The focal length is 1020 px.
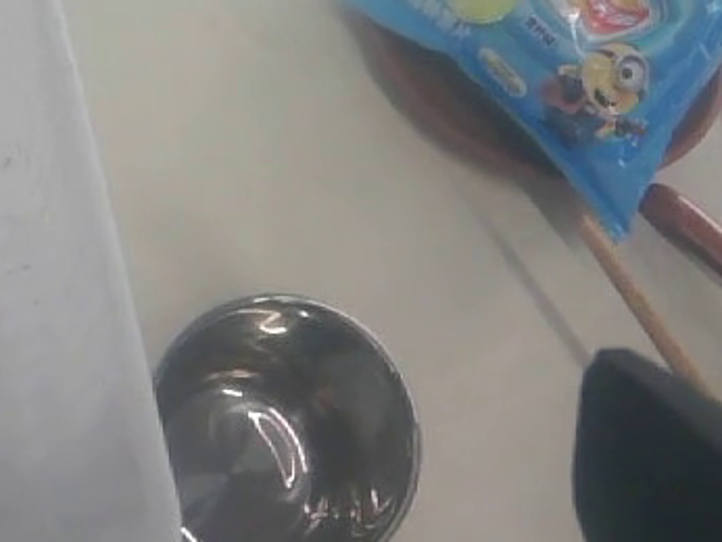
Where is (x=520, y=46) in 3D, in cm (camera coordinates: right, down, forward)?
(5.1, -7.2, 33.0)

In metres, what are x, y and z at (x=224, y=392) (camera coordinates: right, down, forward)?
(-0.039, 0.034, 0.293)

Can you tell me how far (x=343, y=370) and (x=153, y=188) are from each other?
0.10m

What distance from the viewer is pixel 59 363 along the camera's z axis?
287 mm

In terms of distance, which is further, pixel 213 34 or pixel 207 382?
pixel 213 34

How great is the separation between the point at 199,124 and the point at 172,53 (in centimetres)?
2.8

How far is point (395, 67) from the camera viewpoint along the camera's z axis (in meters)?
0.36

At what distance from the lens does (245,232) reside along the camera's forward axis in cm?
33.1

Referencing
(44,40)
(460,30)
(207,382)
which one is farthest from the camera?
(460,30)

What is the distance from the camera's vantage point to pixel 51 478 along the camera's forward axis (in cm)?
28.1

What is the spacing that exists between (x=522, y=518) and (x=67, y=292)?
0.511ft

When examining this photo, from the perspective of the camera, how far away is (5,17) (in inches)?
11.72

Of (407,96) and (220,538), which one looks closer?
(220,538)

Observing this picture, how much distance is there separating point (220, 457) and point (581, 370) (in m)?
0.13

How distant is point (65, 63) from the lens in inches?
9.31

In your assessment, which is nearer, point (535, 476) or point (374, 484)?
point (374, 484)

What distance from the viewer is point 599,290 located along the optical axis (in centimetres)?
36.7

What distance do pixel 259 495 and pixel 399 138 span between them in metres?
0.14

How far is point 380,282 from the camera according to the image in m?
0.34

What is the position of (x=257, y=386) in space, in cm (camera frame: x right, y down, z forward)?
(-2.9, 3.2, 29.2)

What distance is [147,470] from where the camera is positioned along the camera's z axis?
0.22m

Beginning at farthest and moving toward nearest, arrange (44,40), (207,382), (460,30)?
(460,30), (207,382), (44,40)

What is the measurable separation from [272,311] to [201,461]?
0.202ft
